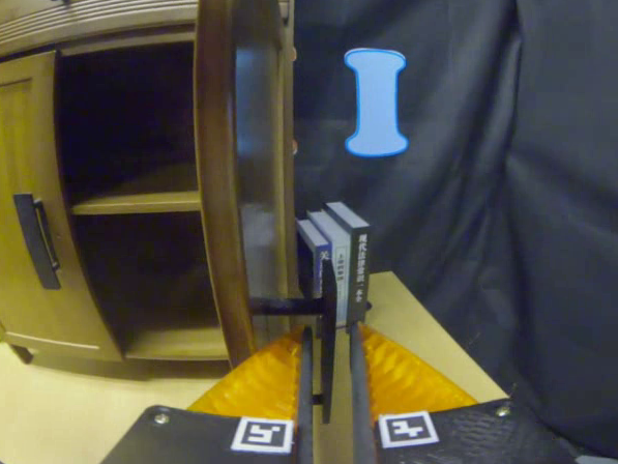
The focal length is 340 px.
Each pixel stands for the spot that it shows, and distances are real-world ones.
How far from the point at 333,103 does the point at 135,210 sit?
0.483 m

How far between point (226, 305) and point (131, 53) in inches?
12.49

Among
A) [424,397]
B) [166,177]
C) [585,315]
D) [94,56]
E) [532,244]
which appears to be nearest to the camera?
[424,397]

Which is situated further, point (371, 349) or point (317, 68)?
point (317, 68)

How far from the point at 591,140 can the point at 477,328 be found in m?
0.682

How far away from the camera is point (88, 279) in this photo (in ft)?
0.998

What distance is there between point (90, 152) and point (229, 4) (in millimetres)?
518

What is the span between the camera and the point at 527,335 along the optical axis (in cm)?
69.3

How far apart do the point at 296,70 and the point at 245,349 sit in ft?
2.034

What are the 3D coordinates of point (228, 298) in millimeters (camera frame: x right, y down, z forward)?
(-31, 30, 124)

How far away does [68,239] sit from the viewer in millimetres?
274

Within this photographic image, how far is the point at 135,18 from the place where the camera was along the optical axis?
20.3 centimetres

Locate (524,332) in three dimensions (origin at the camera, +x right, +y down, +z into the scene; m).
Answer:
(0.555, 0.323, 0.704)

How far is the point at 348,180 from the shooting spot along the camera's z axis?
0.702 m

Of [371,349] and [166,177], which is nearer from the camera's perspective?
[371,349]

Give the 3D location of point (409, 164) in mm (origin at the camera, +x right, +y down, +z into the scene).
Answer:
(224, -168, 699)

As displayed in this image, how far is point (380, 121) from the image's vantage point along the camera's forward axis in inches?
25.63

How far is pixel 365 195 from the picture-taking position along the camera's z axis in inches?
28.62

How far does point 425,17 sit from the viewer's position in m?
0.563

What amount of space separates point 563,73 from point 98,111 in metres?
0.919

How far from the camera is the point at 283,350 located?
0.411 ft

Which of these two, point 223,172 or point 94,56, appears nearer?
point 223,172

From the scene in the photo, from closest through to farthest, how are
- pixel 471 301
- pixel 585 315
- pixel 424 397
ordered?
1. pixel 424 397
2. pixel 585 315
3. pixel 471 301
